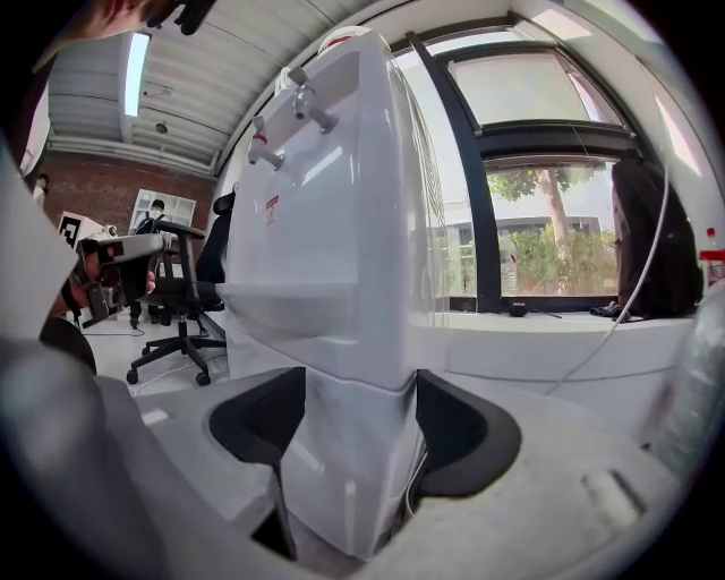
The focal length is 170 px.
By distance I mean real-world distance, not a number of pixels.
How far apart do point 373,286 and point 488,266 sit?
56.4 cm

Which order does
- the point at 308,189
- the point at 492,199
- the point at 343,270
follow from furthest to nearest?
the point at 492,199 → the point at 308,189 → the point at 343,270

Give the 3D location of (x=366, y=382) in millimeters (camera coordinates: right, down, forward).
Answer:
(4, 55, 89)

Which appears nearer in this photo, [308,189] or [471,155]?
[308,189]

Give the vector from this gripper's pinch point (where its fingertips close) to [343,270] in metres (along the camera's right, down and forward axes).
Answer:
(-0.003, -0.062, 0.002)

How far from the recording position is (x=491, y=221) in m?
0.473

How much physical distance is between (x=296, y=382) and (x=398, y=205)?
10.9 cm

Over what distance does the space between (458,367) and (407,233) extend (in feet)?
1.057

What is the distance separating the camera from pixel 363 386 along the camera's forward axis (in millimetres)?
90

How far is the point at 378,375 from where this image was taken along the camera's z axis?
85 mm

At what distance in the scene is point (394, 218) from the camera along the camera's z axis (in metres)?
0.088

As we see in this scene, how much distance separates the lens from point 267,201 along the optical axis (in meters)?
0.169

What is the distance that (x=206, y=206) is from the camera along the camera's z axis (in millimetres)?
2214

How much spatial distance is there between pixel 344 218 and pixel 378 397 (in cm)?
11.2

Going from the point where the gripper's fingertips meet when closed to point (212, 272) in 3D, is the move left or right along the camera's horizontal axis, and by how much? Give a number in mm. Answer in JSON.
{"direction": "left", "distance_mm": 809}

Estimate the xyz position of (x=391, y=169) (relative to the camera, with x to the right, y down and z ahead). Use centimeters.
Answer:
(1.9, -6.9, 9.1)

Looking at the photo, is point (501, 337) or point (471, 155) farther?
point (471, 155)

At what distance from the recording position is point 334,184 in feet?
0.389

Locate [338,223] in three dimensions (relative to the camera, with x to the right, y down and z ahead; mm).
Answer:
(-15, -42, 114)

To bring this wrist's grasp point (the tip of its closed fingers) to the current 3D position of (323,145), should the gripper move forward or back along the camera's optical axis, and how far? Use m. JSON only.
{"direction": "forward", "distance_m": 0.025}

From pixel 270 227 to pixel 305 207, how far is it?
0.170 feet

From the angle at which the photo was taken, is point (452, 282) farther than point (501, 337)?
Yes

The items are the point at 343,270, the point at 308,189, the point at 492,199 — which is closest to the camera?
the point at 343,270

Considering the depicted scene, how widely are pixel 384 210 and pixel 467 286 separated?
0.601 metres

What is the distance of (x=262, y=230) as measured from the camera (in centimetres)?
17.5

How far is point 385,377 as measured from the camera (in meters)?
0.083

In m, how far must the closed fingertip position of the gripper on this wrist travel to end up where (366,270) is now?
0.063
